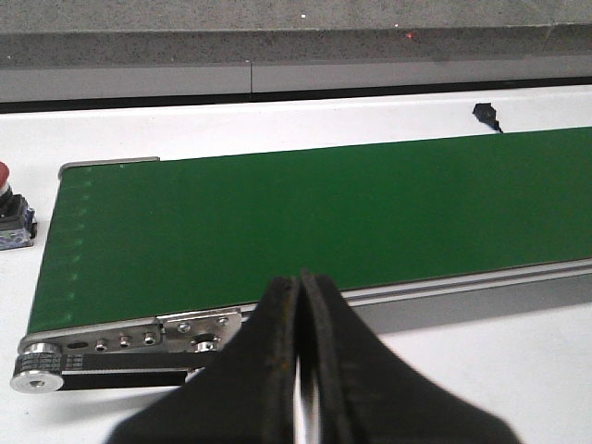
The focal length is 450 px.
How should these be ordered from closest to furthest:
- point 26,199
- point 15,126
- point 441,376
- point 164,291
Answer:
1. point 164,291
2. point 441,376
3. point 26,199
4. point 15,126

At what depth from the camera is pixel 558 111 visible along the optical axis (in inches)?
24.08

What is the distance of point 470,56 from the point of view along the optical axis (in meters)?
0.58

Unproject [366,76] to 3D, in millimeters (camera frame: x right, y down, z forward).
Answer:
(91, -163, 591)

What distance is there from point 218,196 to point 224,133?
185mm

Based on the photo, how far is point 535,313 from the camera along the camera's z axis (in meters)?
0.39

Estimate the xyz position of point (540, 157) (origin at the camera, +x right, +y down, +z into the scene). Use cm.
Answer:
(22.6, -4.1, 42.5)

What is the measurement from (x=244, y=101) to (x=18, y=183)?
0.881ft

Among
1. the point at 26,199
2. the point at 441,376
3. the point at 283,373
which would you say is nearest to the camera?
the point at 283,373

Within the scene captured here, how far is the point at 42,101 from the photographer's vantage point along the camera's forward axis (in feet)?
1.76

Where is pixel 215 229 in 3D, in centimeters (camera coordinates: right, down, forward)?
(-6.1, 2.1, 34.1)

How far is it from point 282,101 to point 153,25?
176 mm

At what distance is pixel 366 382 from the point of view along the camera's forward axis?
69mm

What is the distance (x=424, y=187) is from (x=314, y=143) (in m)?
0.18

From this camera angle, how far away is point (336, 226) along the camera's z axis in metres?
0.35

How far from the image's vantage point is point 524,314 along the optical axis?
38.6 cm

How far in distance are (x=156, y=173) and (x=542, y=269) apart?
31.0cm

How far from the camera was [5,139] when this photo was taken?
49.8 cm

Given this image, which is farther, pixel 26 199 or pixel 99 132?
pixel 99 132

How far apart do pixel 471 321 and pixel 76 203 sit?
329 millimetres

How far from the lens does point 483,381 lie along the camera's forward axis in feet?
1.12

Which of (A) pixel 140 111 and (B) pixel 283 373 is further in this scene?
(A) pixel 140 111

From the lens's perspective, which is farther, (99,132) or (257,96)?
(257,96)
